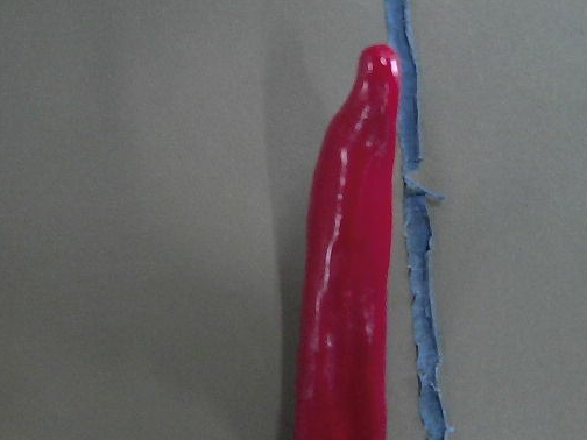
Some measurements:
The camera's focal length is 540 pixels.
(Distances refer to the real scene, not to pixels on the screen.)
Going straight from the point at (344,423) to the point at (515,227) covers 3 in.
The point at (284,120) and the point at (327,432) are 4 in apart.
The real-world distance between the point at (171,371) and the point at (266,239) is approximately 2 in.
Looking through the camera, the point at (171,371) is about 7 in away.
